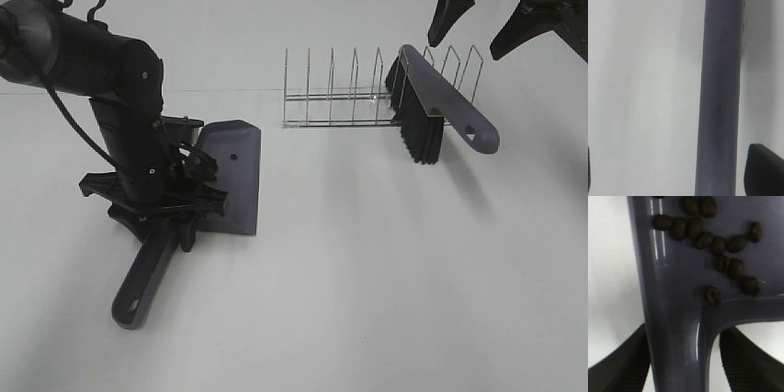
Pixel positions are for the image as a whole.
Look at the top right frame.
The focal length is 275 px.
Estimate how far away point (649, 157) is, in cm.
33.9
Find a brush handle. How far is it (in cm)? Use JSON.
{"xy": [720, 107], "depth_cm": 18.9}
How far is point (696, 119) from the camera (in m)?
0.32
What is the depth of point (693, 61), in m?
0.32
